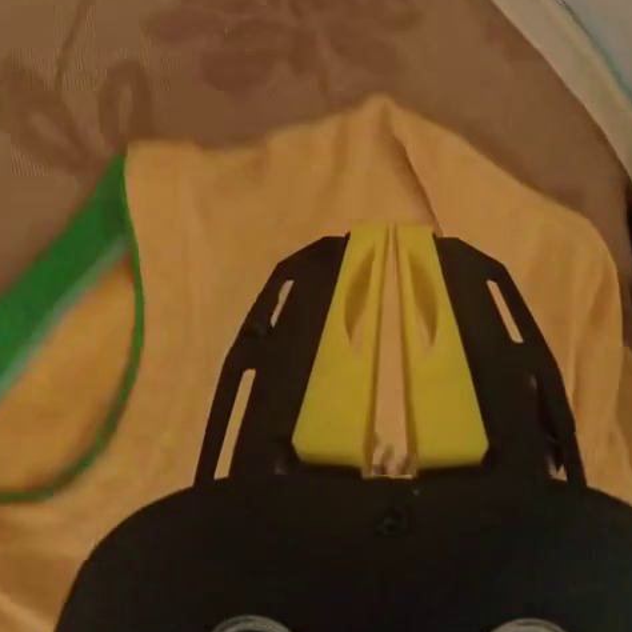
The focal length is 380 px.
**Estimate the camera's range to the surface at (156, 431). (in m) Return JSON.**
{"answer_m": 0.244}

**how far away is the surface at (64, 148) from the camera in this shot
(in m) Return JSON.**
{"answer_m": 0.221}

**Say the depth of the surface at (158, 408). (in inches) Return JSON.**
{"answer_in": 9.6}

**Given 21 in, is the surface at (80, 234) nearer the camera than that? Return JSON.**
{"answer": true}

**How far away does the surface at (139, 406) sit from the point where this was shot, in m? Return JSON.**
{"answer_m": 0.241}

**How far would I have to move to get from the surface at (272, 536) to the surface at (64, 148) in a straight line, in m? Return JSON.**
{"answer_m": 0.279}

